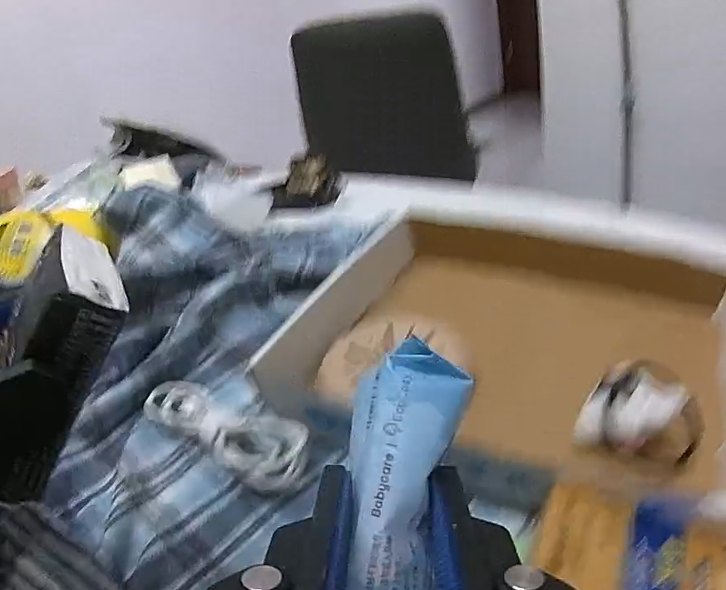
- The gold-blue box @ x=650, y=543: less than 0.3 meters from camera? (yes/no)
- Yes.
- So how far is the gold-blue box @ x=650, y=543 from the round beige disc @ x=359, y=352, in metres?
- 0.180 meters.
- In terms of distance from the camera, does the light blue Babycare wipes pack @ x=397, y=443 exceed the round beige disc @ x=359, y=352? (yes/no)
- No.
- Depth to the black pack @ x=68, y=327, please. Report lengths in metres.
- 0.099 meters.
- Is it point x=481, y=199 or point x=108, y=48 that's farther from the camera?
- Point x=108, y=48.
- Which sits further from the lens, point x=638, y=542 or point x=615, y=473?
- Point x=615, y=473.
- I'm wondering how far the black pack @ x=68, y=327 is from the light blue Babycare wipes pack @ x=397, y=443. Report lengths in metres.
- 0.077 meters.
